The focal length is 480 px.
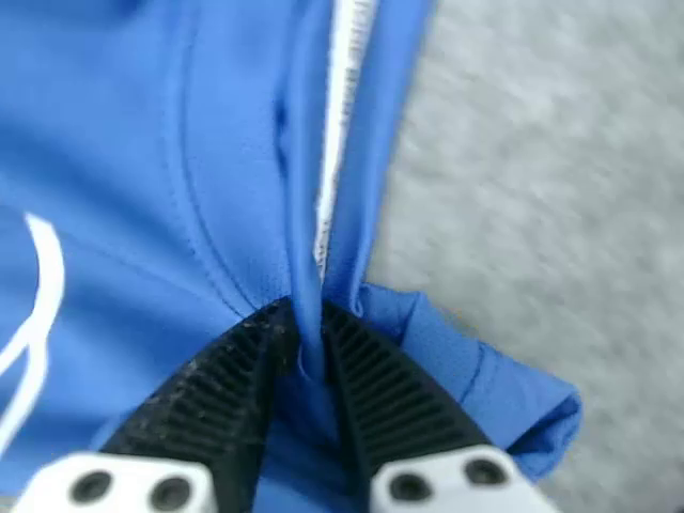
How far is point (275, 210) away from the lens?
0.112 metres

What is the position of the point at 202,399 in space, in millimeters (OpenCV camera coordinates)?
(-26, 29, 94)

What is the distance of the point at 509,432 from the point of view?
11.9cm

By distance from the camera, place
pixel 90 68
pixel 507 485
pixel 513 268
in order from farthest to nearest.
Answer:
pixel 513 268
pixel 90 68
pixel 507 485

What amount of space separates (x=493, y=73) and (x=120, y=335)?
0.347ft

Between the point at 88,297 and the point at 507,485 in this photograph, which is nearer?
the point at 507,485

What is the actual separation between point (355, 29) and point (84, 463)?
0.306 ft

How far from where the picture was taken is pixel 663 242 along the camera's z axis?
122 mm

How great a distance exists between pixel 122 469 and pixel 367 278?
6.6 centimetres

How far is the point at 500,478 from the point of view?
76 mm

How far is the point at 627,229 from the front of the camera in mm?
121

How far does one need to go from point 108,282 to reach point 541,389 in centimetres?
10.8

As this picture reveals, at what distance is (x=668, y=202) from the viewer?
11.9 centimetres

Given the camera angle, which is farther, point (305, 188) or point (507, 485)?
point (305, 188)

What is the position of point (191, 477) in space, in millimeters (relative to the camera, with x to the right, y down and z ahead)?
(-22, 34, 74)

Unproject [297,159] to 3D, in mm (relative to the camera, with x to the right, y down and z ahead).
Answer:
(-8, -20, 106)

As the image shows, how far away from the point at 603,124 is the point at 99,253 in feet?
0.396

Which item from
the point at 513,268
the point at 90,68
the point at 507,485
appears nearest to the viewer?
the point at 507,485

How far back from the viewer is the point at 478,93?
0.356ft

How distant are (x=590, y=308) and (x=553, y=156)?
43 millimetres

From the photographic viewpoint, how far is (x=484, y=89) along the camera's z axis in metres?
0.108

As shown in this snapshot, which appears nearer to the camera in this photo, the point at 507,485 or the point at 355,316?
the point at 507,485

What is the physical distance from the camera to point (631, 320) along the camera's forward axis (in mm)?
129
